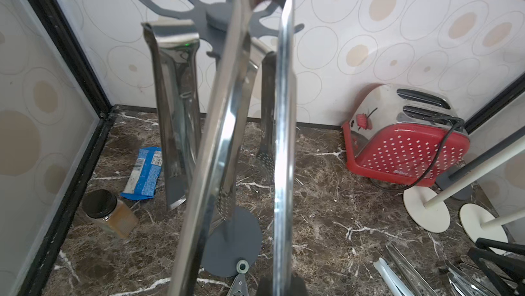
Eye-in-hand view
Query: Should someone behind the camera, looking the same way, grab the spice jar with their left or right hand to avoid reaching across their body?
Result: left
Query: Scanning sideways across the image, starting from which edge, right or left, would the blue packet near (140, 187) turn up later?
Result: right
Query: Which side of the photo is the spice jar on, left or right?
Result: left
